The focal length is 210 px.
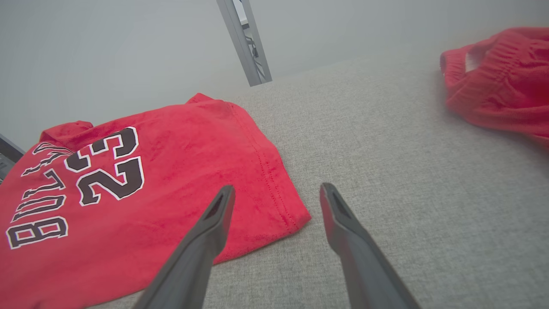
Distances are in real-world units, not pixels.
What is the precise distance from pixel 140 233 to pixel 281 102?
20.7 centimetres

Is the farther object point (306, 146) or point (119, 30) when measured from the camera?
point (119, 30)

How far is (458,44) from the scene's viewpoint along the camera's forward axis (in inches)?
9.56

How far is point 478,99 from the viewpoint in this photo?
5.79 inches

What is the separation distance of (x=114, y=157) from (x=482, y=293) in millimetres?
322

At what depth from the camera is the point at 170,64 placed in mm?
565

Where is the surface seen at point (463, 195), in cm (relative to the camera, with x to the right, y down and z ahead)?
(12.2, 1.5, 13.2)

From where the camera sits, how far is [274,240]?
5.71 inches

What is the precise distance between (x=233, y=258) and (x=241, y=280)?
0.055 feet

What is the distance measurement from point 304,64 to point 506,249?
0.566 metres

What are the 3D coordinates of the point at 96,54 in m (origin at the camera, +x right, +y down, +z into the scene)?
(-0.473, -0.311, 0.542)

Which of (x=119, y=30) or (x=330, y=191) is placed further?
(x=119, y=30)

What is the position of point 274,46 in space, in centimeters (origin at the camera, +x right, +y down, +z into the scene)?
(0.0, -32.2, 53.9)

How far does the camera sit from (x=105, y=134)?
10.38 inches

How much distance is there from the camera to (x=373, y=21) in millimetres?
485

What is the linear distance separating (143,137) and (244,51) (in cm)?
42.3

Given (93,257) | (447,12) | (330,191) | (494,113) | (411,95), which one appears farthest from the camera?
(447,12)

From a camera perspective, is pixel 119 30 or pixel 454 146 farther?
pixel 119 30

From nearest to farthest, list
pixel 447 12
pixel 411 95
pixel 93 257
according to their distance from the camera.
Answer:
pixel 93 257
pixel 411 95
pixel 447 12

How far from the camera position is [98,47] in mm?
530

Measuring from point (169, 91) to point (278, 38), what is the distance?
34.7cm

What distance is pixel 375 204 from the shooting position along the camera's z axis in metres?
0.144

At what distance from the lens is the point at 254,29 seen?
0.515 m
